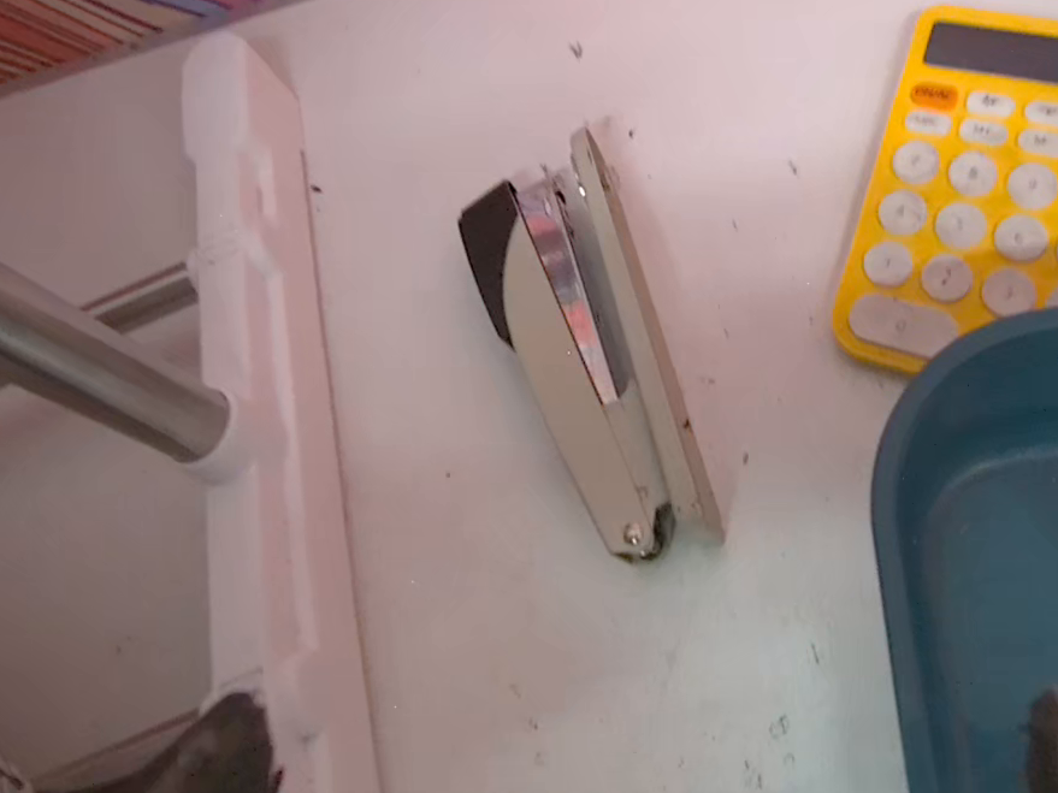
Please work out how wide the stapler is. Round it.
2 inches
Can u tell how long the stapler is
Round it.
6 inches
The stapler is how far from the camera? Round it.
12 inches
